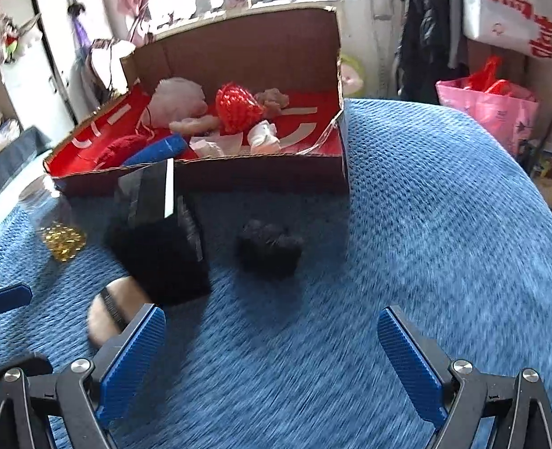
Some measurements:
farther from camera (pixel (200, 384) vs pixel (195, 255)): pixel (195, 255)
farther from camera (pixel (355, 194) vs pixel (157, 224)): pixel (355, 194)
farther from camera (pixel (186, 0) vs pixel (234, 19)): pixel (186, 0)
camera-to-pixel (262, 97) distance: 34.5 centimetres
